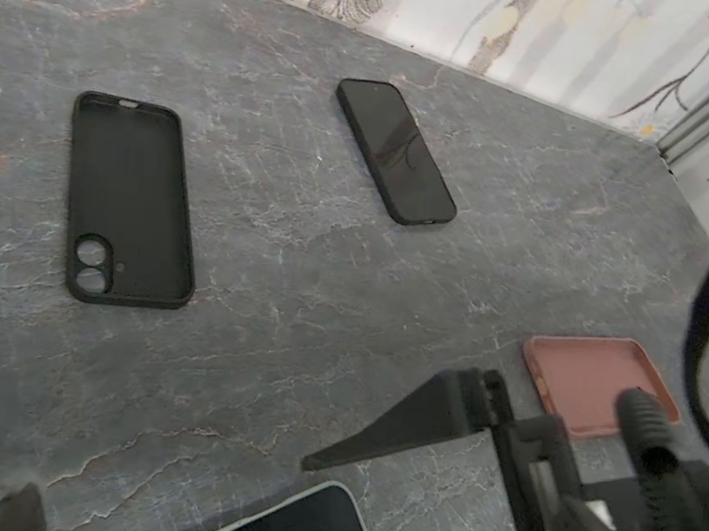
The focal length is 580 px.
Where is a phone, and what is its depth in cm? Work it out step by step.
Pixel: (407, 176)
Endpoints: (360, 79), (429, 224)
Span in the image = sqrt((429 - 360)^2 + (224 - 79)^2) = 161 px
Physical span ≈ 15.1 cm
Distance from the camera = focal length * physical span / span in the image = 580 * 15.1 / 161 = 54.4 cm
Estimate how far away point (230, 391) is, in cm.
33.7
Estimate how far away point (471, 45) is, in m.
0.735
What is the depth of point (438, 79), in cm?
66.1
